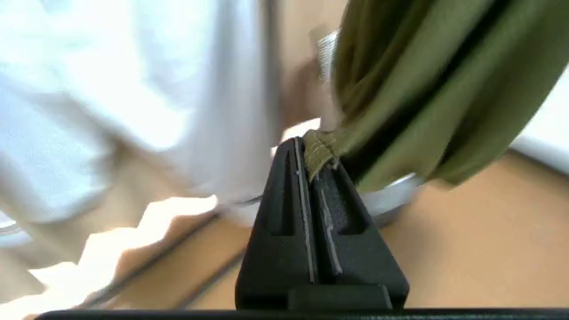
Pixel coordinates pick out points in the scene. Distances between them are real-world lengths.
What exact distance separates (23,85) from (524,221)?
1188 mm

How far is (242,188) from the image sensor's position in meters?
0.544

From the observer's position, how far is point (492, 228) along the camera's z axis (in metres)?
0.842

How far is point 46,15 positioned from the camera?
0.334 m

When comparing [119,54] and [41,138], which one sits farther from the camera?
[41,138]

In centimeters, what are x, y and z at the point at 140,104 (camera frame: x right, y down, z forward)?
(-18.6, -7.2, 38.4)

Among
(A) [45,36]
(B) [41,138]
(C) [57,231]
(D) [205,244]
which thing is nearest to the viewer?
(A) [45,36]

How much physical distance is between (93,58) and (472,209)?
3.335 ft

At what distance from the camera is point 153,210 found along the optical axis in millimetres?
833

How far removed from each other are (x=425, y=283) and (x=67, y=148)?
0.868m

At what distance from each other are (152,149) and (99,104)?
92 millimetres

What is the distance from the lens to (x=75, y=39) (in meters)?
0.332

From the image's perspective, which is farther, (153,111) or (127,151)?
(127,151)

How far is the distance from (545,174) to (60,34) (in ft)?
4.397

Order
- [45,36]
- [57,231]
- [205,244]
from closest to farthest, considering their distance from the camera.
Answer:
1. [45,36]
2. [57,231]
3. [205,244]

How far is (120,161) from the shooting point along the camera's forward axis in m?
0.664

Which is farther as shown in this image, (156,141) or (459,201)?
(459,201)

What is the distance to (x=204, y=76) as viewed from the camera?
368 mm

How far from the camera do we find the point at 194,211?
3.068 feet

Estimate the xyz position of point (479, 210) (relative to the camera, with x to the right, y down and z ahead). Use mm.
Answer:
(607, 158, 891)

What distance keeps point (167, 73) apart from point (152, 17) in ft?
0.214

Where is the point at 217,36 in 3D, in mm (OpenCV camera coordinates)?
(-75, -143, 342)

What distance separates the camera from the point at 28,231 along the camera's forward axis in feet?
1.951
